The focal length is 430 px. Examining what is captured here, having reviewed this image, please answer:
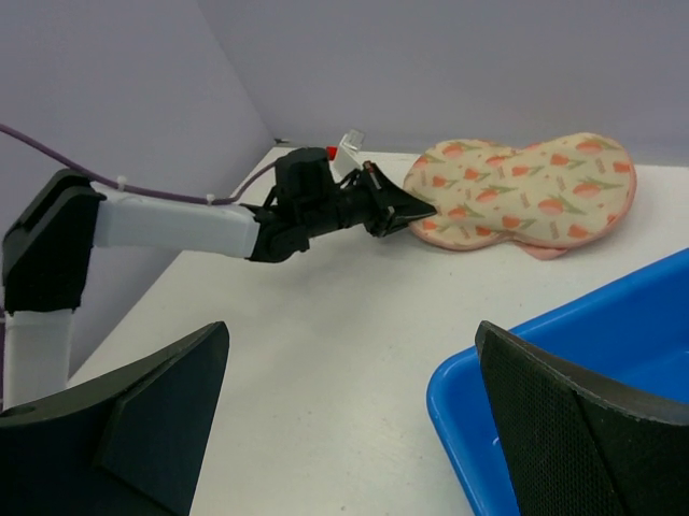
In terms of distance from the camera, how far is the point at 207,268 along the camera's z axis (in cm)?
82.1

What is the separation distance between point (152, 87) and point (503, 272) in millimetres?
734

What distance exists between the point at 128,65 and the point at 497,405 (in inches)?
35.13

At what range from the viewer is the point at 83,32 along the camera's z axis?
2.313ft

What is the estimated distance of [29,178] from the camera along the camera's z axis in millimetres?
690

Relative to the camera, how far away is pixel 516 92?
0.656 metres

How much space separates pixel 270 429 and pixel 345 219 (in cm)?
29.7

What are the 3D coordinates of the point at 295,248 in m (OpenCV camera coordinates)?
(-0.076, -0.021, 0.562)

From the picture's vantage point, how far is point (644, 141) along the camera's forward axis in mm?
611

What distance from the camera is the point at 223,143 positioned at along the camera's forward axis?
3.184ft

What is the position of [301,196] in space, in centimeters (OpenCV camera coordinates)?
(-6.6, -8.9, 55.0)

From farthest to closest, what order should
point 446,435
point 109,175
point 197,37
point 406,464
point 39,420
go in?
point 197,37, point 109,175, point 406,464, point 446,435, point 39,420

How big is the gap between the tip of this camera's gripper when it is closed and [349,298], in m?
0.492

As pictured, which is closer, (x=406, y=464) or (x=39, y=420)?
(x=39, y=420)

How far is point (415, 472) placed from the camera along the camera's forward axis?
17.77 inches

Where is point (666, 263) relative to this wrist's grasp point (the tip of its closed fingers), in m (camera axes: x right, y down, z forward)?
(0.277, -0.019, 0.217)

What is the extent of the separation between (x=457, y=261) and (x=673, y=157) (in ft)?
1.117

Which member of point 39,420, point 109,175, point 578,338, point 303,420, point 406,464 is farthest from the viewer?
point 109,175

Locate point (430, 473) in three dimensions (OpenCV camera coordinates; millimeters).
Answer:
(82, 222, 446)

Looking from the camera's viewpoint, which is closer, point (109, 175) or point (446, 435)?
point (446, 435)

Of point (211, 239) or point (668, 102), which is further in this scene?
point (668, 102)

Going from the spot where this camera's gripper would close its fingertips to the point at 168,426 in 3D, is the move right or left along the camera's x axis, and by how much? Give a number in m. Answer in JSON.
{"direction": "left", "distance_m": 0.042}

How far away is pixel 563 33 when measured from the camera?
55.7 centimetres

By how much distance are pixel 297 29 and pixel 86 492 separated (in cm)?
84.5

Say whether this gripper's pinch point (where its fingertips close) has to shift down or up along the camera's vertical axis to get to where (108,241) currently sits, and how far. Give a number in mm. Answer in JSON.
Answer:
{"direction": "up", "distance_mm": 41}

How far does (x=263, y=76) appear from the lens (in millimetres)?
918

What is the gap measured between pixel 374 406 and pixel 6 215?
0.656m
